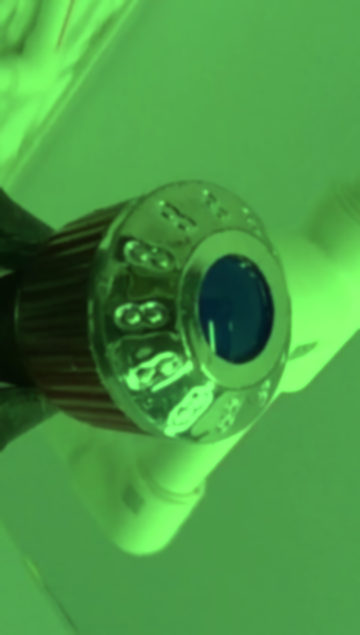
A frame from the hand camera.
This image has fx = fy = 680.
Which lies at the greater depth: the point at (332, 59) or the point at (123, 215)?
the point at (332, 59)
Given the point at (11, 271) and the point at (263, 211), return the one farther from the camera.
the point at (263, 211)
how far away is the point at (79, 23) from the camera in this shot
0.579 m
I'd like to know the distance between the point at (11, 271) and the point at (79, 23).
0.526 m
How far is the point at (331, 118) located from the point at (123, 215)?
0.461 m
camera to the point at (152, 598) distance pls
0.580 m
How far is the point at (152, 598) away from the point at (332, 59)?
0.466 m
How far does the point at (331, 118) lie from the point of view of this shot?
0.525 m
